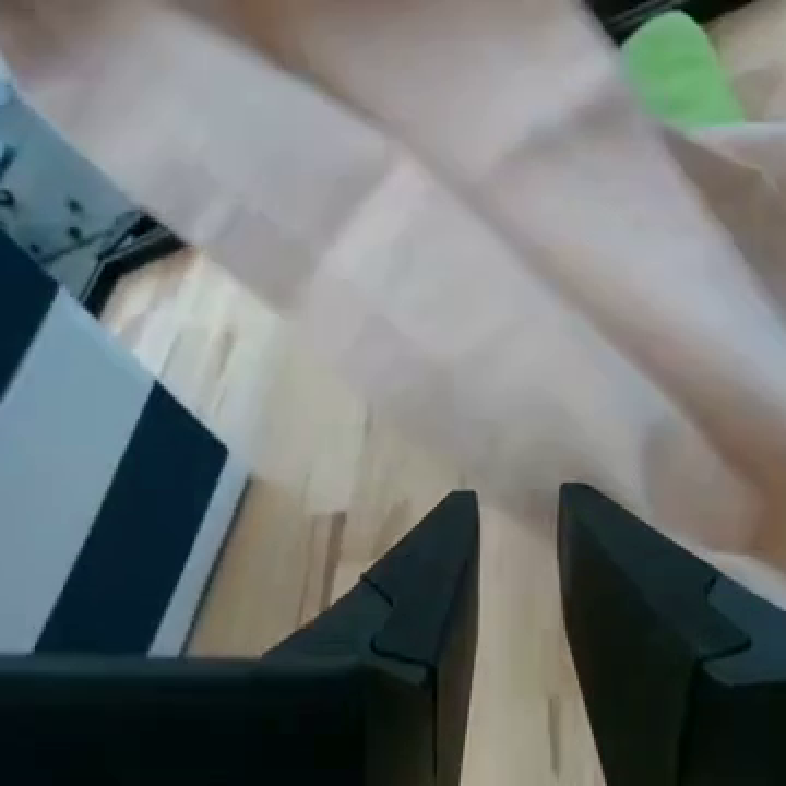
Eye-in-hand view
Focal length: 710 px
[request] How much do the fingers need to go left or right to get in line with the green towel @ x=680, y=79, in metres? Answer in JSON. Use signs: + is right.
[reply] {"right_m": 0.116}
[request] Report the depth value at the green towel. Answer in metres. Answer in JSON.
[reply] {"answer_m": 0.408}
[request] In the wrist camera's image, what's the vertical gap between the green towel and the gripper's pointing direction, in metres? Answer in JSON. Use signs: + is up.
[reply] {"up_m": 0.092}
